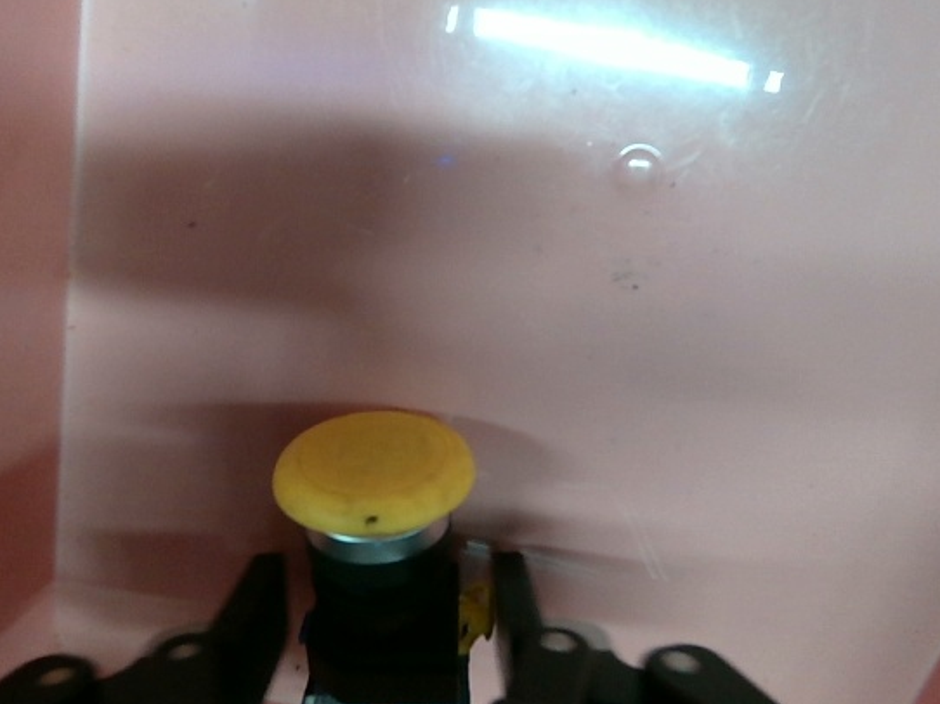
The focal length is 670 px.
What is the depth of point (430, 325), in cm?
14.2
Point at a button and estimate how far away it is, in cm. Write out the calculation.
Position in the image: (375, 481)
Edge pixels: (273, 474), (476, 474)
Size in pixels = 476 - 273 = 203 px
Real size ≈ 3.9 cm
Depth = focal length × real size / size in pixels = 670 × 3.9 / 203 = 12.9 cm
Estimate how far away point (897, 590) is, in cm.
15.5
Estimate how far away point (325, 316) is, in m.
0.142
